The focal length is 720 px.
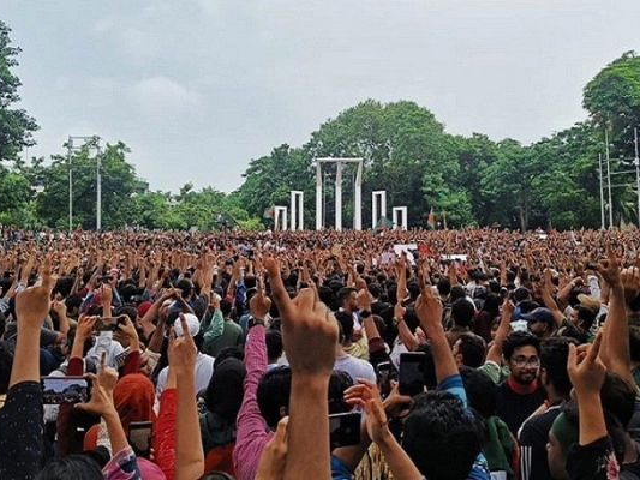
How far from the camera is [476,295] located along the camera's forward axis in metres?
8.81

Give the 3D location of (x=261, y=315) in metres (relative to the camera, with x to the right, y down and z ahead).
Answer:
(-0.33, 0.42, 4.04)

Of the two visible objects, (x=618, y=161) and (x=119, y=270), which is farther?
(x=618, y=161)

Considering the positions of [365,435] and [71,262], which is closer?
[365,435]

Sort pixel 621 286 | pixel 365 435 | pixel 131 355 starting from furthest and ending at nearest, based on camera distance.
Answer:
pixel 131 355, pixel 621 286, pixel 365 435

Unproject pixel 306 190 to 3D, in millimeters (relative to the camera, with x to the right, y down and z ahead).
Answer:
(-1103, -4176, 60709)

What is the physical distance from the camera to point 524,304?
6.63 meters

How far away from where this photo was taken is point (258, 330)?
3327mm

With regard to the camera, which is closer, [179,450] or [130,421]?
[179,450]

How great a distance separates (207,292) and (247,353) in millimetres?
4567

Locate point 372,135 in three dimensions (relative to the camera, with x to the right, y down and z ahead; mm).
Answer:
(4620, -9184, 63253)

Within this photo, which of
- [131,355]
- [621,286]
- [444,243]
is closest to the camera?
[621,286]

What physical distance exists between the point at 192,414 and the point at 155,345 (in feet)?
9.31

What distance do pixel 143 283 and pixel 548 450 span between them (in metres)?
8.75

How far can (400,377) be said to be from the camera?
3.51 metres

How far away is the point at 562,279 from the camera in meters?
9.07

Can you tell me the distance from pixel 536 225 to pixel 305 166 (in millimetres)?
19944

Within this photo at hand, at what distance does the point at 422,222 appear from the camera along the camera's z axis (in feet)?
189

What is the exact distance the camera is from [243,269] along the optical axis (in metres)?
12.4

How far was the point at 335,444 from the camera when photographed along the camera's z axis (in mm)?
2109

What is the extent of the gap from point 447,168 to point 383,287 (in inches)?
1950

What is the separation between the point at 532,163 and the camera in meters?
51.7

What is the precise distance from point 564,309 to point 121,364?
4490 millimetres
